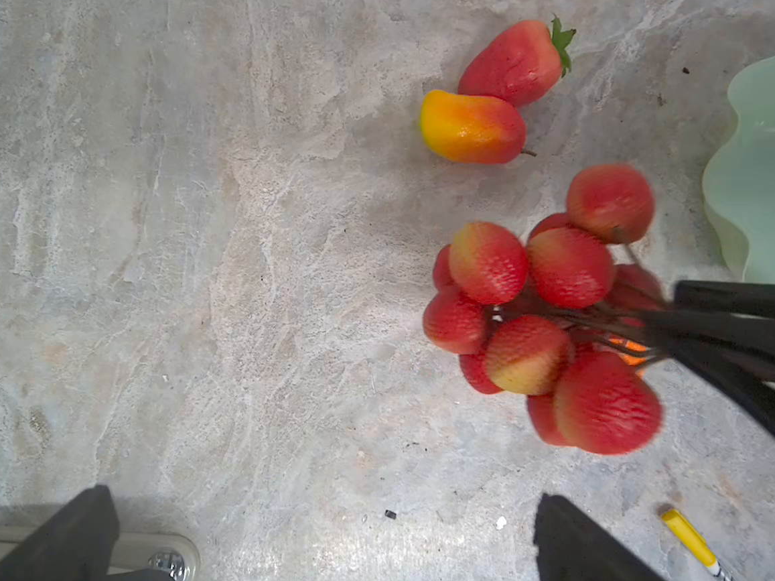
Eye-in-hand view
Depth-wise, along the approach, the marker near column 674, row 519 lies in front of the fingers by 15 centimeters.
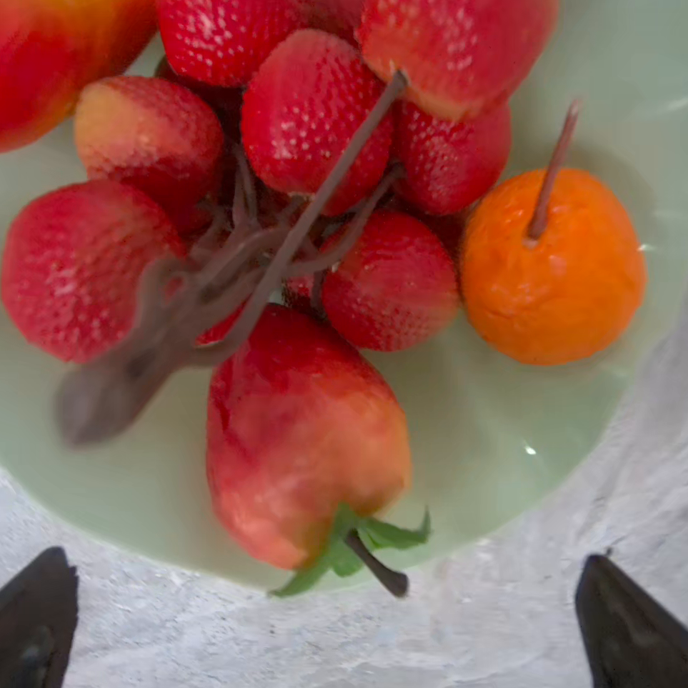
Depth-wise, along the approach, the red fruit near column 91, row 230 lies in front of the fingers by 3 centimeters.
